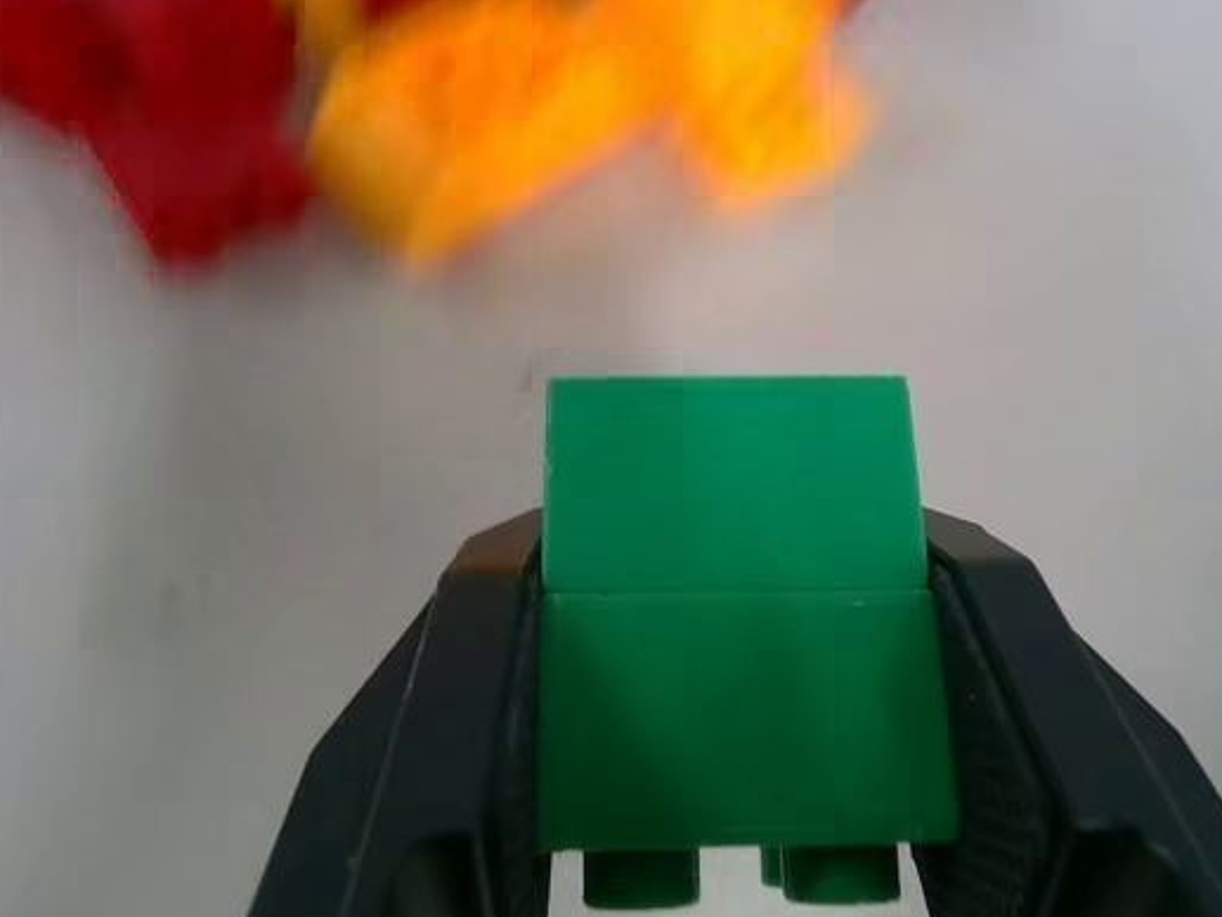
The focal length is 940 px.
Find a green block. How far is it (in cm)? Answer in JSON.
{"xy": [686, 483], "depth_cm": 8.0}
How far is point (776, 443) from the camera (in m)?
0.08
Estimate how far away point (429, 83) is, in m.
0.17
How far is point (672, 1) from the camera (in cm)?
17.5
